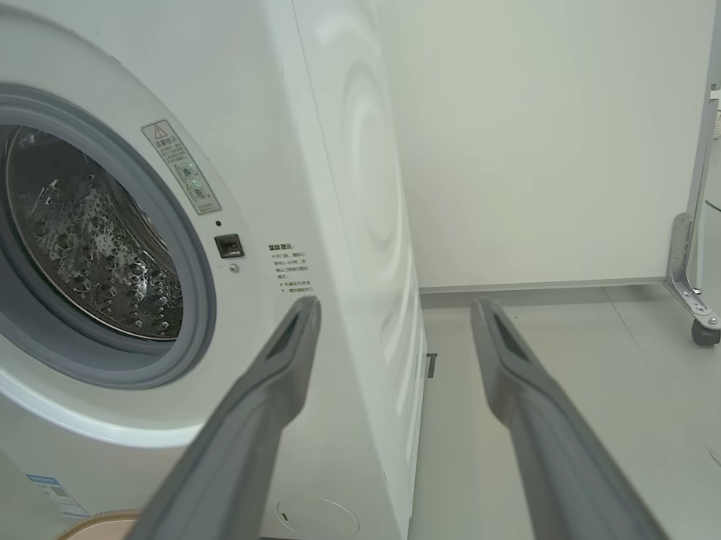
Check: point (380, 196) nearer than 1000 millimetres to camera? (yes/no)

yes

Which is closer to where the photo was taken from, point (221, 108) or point (47, 298)?

point (221, 108)

Taking point (4, 23) as the closer one, how much farther is point (535, 311)?

643 millimetres

closest to cam between point (169, 179) and point (592, 16)?

point (169, 179)

Based on this photo, what's the distance between point (535, 311) and point (47, 298)?

922 millimetres

how far away is point (4, 23) from point (592, 16)

771 millimetres

